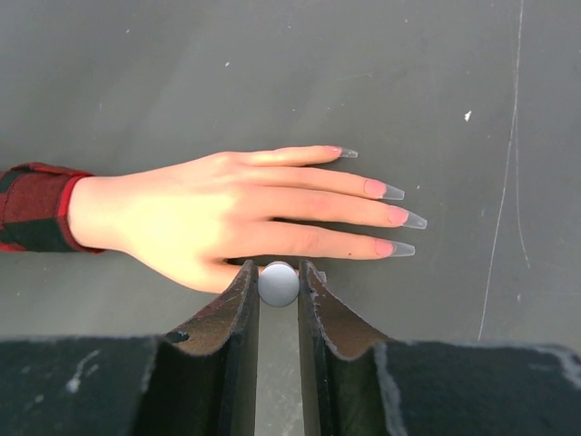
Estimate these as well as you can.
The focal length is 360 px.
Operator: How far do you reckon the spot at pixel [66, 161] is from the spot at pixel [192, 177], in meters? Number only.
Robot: 0.142
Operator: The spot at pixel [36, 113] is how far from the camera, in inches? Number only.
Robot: 11.9
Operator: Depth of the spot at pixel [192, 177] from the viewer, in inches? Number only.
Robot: 8.3
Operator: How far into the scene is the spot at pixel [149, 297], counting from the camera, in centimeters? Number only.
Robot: 23.7
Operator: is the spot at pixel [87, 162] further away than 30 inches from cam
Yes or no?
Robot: No
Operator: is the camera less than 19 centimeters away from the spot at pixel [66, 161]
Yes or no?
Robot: No
